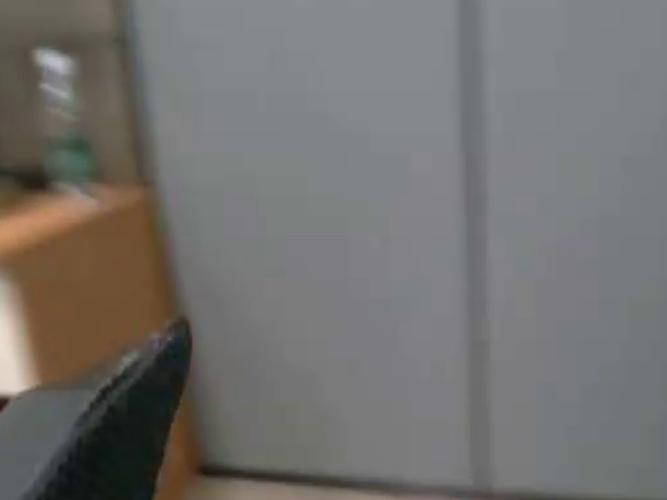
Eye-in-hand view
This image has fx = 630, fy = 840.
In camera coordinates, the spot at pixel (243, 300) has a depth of 121.5 centimetres.
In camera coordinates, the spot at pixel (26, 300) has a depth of 93.9 centimetres.
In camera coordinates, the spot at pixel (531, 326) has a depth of 102.5 centimetres.
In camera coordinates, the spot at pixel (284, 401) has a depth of 124.0 centimetres.
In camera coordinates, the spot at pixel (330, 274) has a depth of 113.6 centimetres.
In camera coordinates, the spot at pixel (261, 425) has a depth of 127.3 centimetres.
